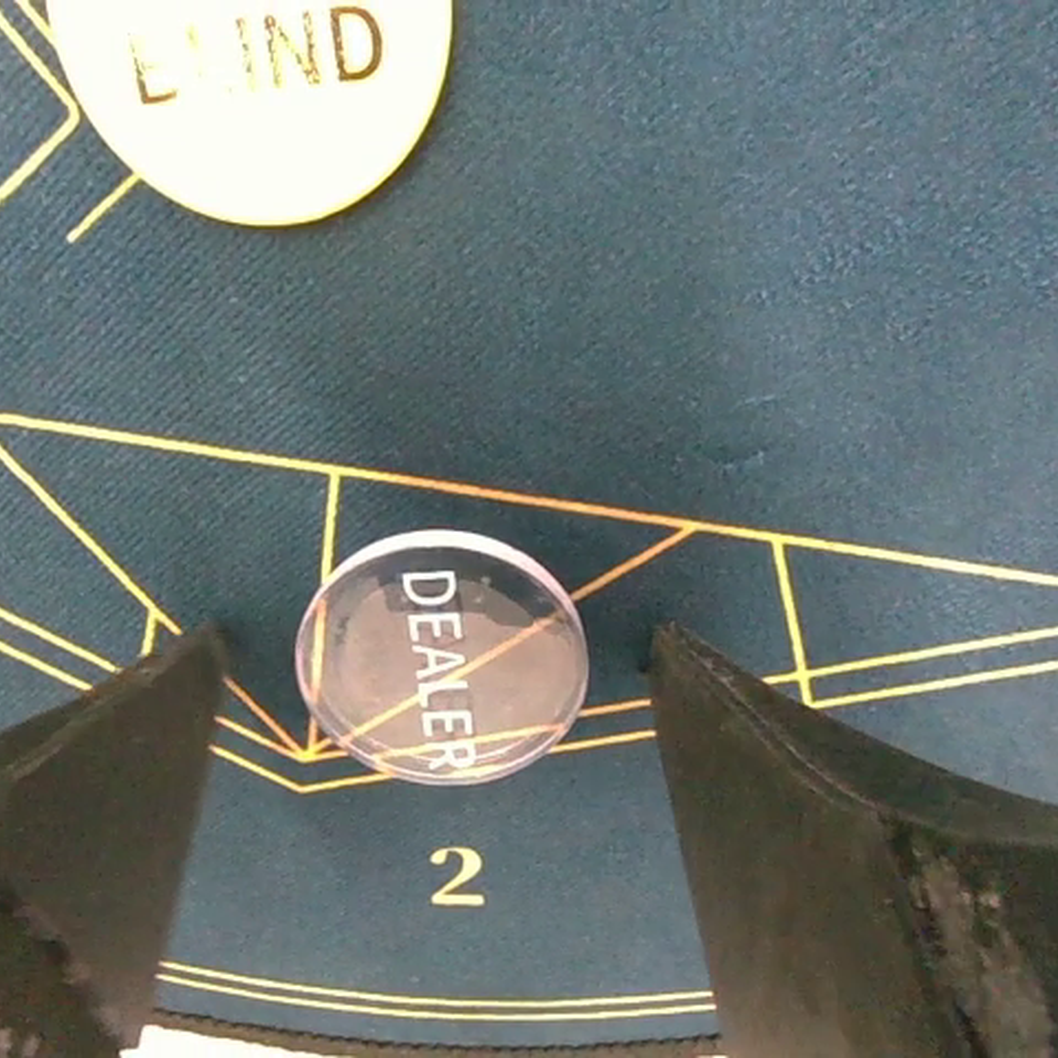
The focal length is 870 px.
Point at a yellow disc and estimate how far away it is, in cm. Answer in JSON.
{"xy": [258, 111], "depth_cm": 11.1}
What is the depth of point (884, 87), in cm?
11.1
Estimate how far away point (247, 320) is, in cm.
12.9
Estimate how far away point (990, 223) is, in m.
0.117
